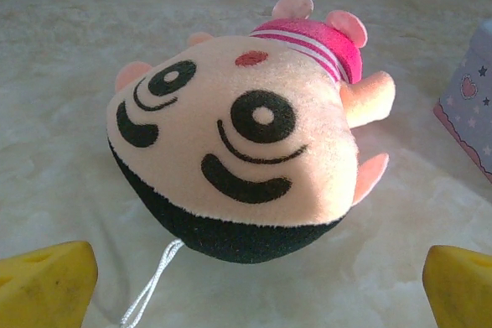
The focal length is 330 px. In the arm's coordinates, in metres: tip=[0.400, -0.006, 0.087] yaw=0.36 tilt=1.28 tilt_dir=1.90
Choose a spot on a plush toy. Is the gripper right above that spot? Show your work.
Plush toy: at (231, 139)
Where the gripper would land: below the picture
Offset right in the picture ≈ -0.011 m
Offset up in the picture ≈ 0.039 m
Picture right, in the arm's axes = (cos(yaw), sin(yaw)) = (cos(0.36), sin(0.36)) = (0.936, 0.352)
Picture up, in the arm's axes = (-sin(yaw), cos(yaw)) = (-0.352, 0.936)
Move = offset right × picture right + offset up × picture up = -0.011 × (0.936, 0.352) + 0.039 × (-0.352, 0.936) = (-0.024, 0.033) m
Target = tip + move = (0.400, -0.006) + (-0.024, 0.033) = (0.376, 0.027) m
Length of the move = √((-0.024)² + 0.033²) = 0.041 m
Lined up (within 0.02 m)? 0.041 ≥ 0.02, so no
